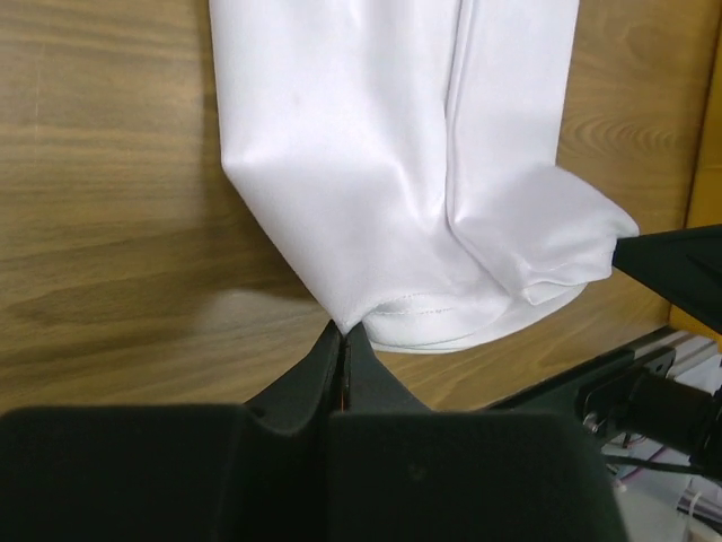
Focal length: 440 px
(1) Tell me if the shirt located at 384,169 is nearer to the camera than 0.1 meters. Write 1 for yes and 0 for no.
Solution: 0
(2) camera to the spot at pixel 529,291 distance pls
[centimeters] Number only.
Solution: 19.2
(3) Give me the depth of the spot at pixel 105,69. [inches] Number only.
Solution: 5.5
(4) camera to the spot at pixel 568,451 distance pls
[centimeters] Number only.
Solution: 3.1
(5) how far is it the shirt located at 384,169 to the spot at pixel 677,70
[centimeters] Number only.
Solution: 34.0
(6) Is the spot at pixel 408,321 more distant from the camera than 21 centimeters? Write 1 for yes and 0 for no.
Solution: 0
